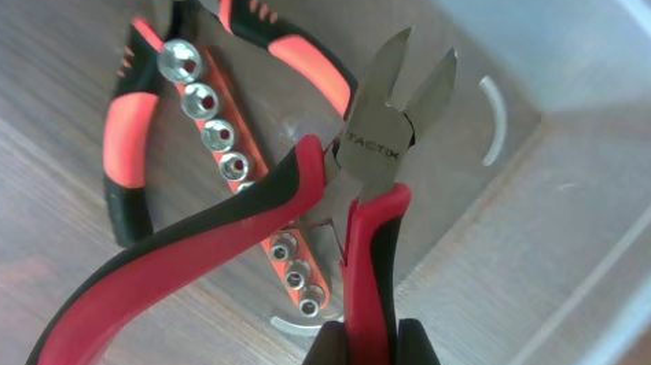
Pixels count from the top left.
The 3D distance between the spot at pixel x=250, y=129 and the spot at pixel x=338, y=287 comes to 8.2 cm.
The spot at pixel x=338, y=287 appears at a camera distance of 20.6 cm.
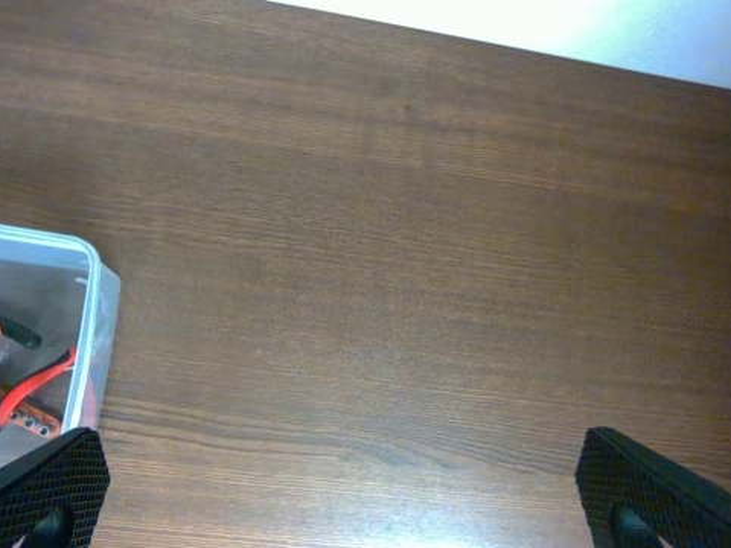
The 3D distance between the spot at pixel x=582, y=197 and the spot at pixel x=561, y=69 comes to 14.2 cm.
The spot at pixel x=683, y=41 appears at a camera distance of 50.8 cm.
